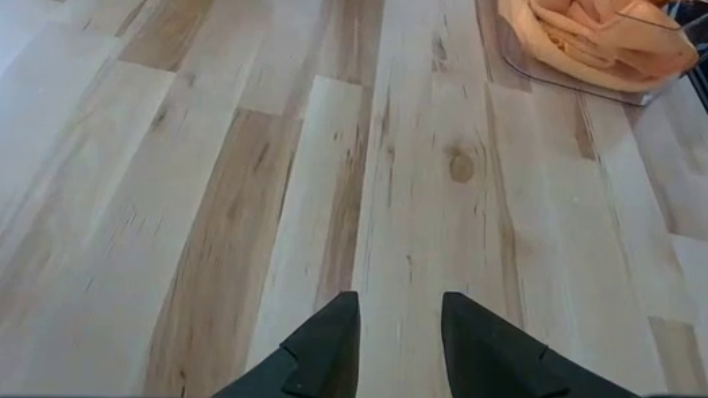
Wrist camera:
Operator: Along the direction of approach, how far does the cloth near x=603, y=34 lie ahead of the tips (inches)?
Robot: 11.0
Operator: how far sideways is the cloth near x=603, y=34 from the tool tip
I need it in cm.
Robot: right 17.7
